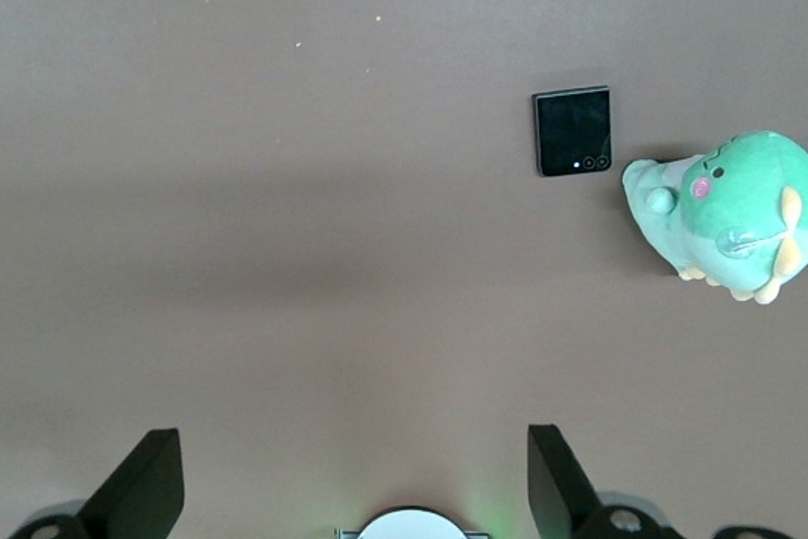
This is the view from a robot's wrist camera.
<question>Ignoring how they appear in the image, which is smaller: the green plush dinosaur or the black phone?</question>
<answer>black phone</answer>
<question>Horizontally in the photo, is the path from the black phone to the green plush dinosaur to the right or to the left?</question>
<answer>right</answer>
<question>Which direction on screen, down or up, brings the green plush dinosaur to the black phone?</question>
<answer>up</answer>
